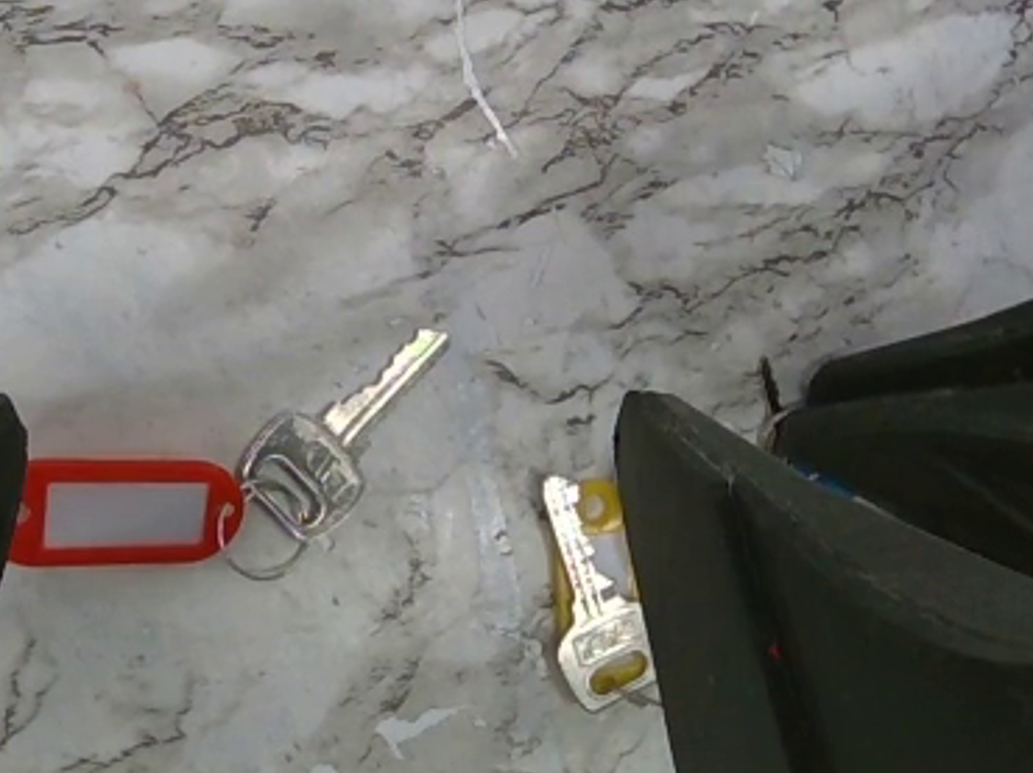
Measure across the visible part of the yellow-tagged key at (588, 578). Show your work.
Real size ≈ 5.0 cm
Endpoints: (570, 481), (613, 703)
Size in pixels = sqrt((613 - 570)^2 + (703 - 481)^2) = 226 px
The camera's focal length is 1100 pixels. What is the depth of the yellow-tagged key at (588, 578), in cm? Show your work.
Distance = focal length * real size / size in pixels = 1100 * 5.0 / 226 = 24.3 cm
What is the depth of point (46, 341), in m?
0.208
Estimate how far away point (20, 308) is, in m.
0.207
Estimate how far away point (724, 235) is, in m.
0.260
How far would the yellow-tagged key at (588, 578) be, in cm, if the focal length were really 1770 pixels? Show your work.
Distance = focal length * real size / size in pixels = 1770 * 5.0 / 226 = 39.2 cm
